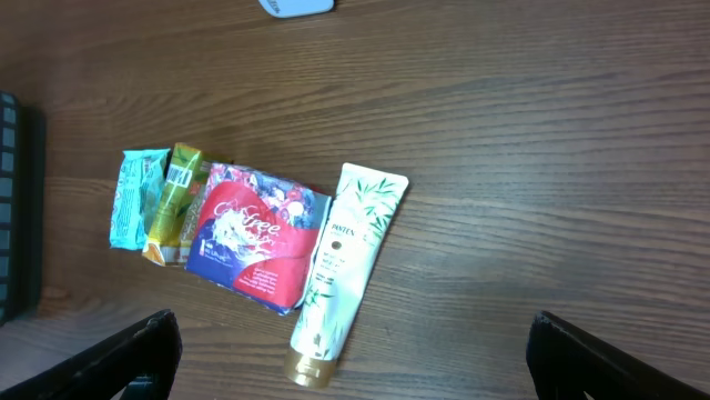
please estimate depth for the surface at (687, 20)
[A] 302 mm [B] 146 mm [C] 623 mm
A
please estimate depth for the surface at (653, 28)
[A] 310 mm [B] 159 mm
A
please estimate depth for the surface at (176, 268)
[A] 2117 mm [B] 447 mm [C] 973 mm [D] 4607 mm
B
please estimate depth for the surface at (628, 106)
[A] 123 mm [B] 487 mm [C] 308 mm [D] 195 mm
C
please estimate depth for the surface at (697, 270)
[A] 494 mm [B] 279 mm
B
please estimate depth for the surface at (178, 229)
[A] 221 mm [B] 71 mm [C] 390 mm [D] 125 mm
C
